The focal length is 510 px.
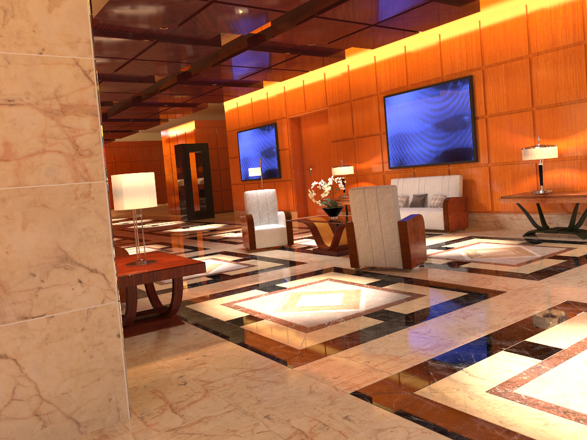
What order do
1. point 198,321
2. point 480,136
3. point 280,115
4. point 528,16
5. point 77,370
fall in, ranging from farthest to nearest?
point 280,115
point 480,136
point 528,16
point 198,321
point 77,370

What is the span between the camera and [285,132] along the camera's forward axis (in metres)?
13.0

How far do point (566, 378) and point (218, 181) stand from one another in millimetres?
17247

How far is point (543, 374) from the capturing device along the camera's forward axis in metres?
2.66

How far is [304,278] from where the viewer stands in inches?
224

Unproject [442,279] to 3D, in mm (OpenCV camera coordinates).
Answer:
(1480, 792, 5053)

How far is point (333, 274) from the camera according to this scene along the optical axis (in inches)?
227

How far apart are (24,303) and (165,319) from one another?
2.04 meters

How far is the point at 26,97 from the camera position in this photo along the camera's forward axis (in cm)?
229

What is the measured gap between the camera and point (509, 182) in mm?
8157

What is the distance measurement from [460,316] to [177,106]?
11436mm

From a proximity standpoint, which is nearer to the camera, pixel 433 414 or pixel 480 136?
pixel 433 414

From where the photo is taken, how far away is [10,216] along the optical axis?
225 cm

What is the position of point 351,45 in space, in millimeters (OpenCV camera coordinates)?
(989, -2622, 8635)

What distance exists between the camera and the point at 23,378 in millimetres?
2267

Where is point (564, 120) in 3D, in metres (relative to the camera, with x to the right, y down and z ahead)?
(3.93, -1.15, 7.37)

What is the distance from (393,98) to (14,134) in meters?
8.43

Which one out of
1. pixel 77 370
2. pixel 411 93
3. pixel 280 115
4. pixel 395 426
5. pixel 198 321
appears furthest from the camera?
pixel 280 115

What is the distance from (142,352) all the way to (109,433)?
3.85 feet

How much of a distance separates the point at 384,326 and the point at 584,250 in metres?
3.57

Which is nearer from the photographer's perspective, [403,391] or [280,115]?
[403,391]

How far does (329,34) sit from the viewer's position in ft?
25.6

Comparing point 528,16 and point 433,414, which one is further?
point 528,16
